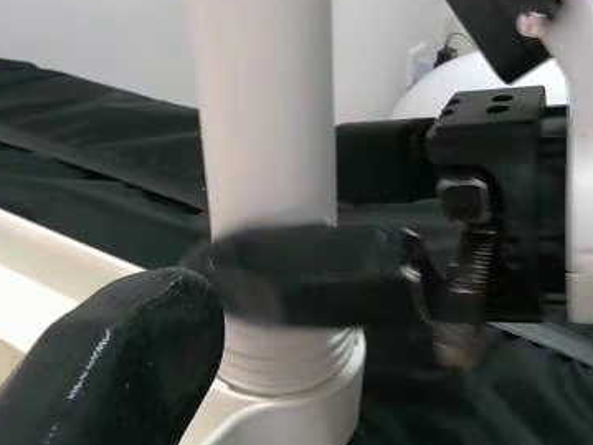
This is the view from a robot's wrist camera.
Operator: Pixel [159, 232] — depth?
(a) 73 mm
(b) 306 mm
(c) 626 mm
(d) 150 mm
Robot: (b)
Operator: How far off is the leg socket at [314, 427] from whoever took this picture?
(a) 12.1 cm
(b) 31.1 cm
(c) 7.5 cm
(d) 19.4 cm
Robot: (d)
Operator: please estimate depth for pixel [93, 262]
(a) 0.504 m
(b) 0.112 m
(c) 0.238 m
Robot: (c)
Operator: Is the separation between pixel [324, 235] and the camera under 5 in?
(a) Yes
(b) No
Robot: (b)
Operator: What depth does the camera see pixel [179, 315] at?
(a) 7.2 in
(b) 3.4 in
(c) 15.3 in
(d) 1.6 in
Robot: (b)
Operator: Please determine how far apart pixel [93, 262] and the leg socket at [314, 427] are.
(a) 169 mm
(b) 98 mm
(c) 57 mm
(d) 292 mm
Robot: (b)
